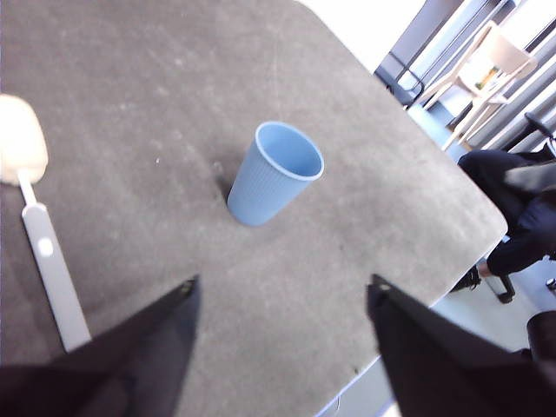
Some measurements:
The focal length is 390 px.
(1) How far are the point at (80,128) and the handle located at (55,278) from each other?
Solution: 18.4 centimetres
(2) Any idea how far the point at (84,384) is from the point at (70,333)?
Solution: 27.3 centimetres
(3) What's the 3D distance the point at (108,353) to the point at (36,44)?
Solution: 52.2 centimetres
(4) Distance, the point at (2,187) to the point at (301,288)?
Solution: 30.6 centimetres
(5) Checking: how far is the point at (70,333) from my camera right now?
Solution: 30.2 centimetres
